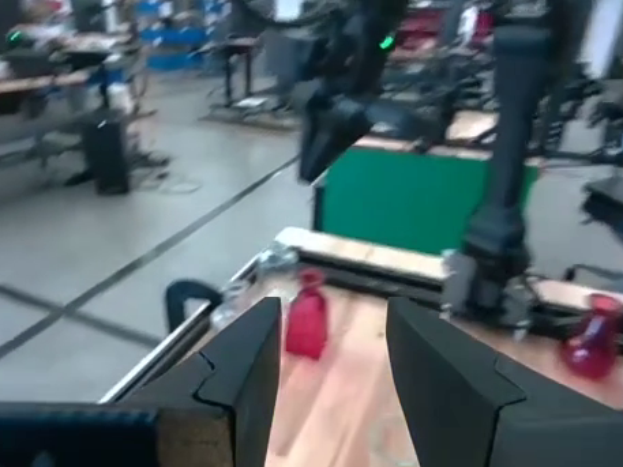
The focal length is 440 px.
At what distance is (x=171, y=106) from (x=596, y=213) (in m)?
5.20

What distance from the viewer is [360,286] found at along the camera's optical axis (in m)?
0.73

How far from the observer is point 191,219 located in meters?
3.10

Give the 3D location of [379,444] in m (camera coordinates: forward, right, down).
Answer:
(0.466, 0.072, 0.225)

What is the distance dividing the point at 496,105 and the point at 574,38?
103 mm

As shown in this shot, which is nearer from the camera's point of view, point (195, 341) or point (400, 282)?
point (195, 341)

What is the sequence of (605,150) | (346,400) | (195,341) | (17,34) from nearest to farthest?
(346,400) < (195,341) < (605,150) < (17,34)

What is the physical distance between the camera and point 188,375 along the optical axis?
0.06m

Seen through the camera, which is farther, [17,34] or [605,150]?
[17,34]

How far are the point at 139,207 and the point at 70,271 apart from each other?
93.3 cm

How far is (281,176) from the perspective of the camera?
404.6 centimetres

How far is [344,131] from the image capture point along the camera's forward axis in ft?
1.24

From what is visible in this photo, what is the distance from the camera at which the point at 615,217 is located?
197.2 cm

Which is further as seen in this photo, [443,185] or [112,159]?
[112,159]

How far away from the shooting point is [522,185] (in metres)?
0.58

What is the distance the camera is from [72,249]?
103.61 inches

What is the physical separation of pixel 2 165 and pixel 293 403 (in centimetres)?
418.0

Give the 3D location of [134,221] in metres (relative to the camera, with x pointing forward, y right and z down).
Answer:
(3.040, -1.235, -0.084)

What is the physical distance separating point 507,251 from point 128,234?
8.722 feet

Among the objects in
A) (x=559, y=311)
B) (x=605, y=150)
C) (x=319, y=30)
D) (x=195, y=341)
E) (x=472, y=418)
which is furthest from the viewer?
(x=605, y=150)

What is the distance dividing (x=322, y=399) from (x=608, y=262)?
240.7 cm

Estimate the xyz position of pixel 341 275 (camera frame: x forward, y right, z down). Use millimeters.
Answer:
(757, 51, 73)

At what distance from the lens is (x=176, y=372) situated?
6.5 cm
